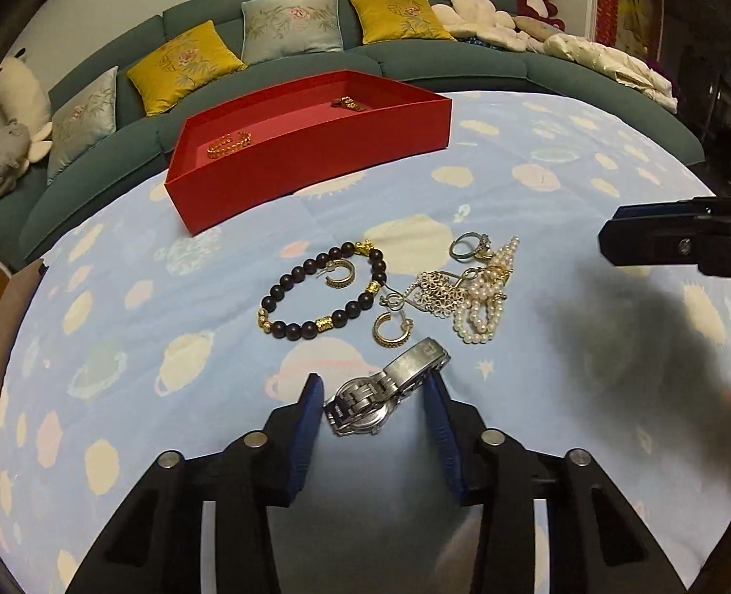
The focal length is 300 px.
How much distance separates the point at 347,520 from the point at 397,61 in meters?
1.090

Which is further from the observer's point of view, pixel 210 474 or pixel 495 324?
pixel 495 324

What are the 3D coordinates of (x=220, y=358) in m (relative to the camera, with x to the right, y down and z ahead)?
(-0.074, 0.031, 0.139)

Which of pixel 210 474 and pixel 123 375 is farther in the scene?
pixel 123 375

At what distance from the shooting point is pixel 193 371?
5.34 inches

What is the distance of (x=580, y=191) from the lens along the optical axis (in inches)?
8.17

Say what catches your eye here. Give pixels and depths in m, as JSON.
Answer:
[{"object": "watch", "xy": [374, 394], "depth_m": 0.115}, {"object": "counter", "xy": [130, 321], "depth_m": 0.161}, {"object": "red tray", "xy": [257, 184], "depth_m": 0.202}]

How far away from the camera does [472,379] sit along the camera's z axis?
0.122 m

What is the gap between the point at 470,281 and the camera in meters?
0.151

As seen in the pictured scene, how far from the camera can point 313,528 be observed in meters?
0.089

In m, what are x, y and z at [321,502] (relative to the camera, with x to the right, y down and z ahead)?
(-0.018, 0.079, 0.096)

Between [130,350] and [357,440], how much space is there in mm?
152

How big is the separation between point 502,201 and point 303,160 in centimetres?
15.0

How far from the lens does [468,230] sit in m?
0.180

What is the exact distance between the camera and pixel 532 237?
0.173 meters

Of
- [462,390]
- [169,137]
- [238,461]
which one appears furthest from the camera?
[169,137]

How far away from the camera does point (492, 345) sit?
0.131 metres

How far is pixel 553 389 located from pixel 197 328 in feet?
0.613
